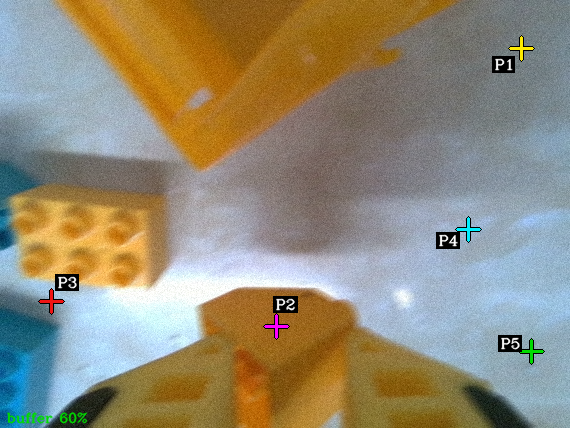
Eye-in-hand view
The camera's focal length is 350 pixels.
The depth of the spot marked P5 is 14.9 cm.
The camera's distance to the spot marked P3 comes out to 15.4 cm.
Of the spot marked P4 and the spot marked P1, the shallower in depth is the spot marked P1.
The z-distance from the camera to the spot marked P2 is 9.2 cm.
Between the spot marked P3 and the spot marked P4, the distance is 17.8 cm.
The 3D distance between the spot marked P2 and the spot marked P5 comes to 12.6 cm.
